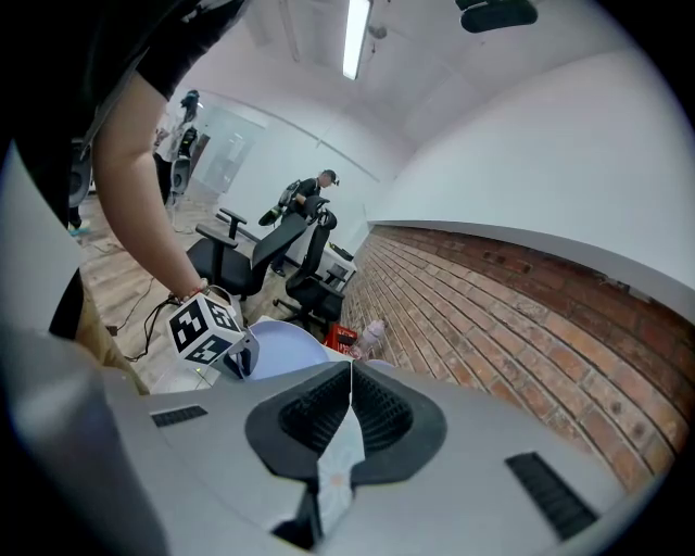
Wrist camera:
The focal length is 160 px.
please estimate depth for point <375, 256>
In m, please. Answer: Seen from the camera, point <375, 256> lies at a depth of 1.94 meters.
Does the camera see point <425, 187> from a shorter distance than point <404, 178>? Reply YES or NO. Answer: YES
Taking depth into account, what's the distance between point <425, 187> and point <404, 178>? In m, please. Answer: Point <425, 187> and point <404, 178> sit about 1.16 meters from each other.
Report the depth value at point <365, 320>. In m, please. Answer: Along the camera's viewing axis, point <365, 320> is 1.28 meters out.
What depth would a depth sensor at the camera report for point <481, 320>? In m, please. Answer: Point <481, 320> appears at a camera distance of 0.50 meters.
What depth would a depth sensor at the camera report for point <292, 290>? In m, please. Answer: The range from the camera to point <292, 290> is 1.51 meters.
